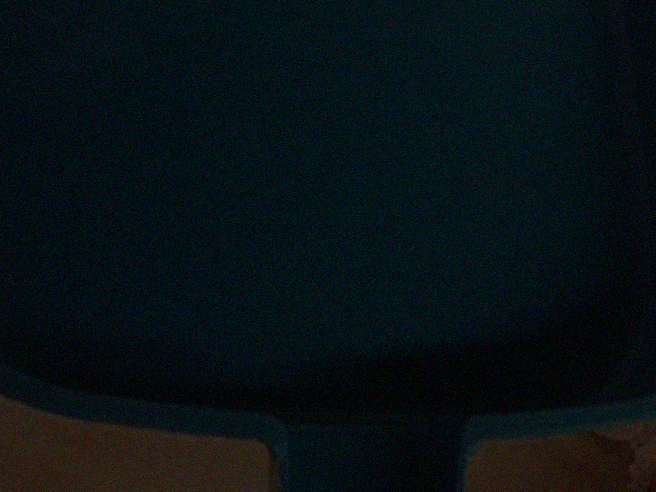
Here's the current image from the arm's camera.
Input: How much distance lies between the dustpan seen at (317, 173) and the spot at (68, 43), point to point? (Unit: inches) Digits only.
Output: 1.7
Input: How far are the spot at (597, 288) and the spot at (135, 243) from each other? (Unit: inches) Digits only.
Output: 2.7
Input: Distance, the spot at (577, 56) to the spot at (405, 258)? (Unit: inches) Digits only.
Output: 2.0
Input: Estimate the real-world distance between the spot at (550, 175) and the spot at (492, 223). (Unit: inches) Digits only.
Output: 0.5
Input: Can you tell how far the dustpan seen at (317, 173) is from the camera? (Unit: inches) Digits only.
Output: 5.1
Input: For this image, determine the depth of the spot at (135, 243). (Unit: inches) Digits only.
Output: 4.7
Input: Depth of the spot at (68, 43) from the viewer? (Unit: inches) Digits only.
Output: 5.0
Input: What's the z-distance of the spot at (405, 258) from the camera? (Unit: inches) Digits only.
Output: 5.0
